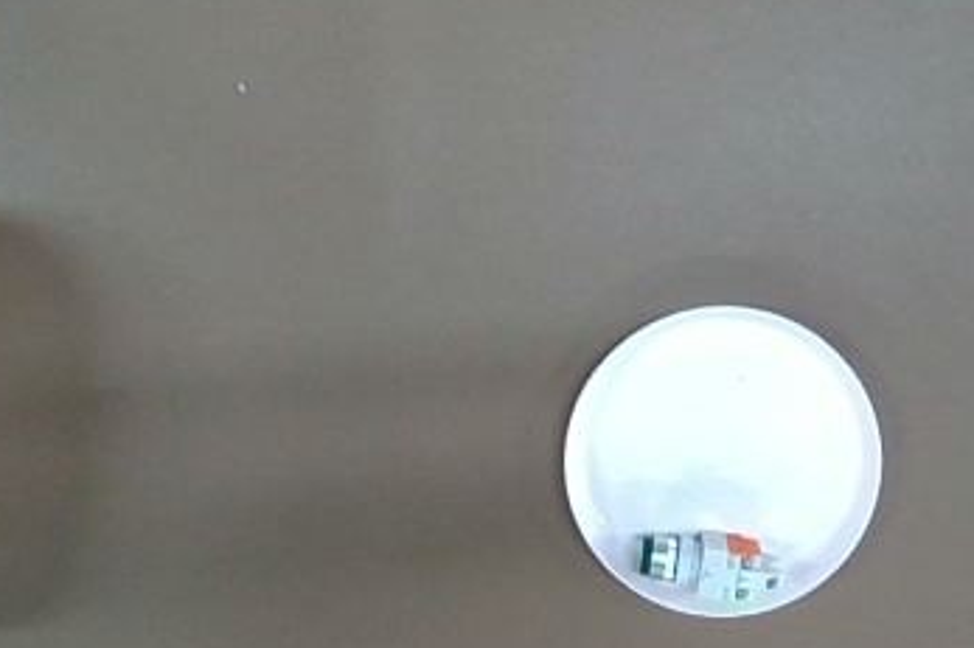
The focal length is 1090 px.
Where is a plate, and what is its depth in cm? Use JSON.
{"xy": [725, 419], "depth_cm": 64.4}
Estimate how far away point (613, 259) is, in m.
0.64
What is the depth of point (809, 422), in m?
0.64
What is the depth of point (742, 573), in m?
0.62
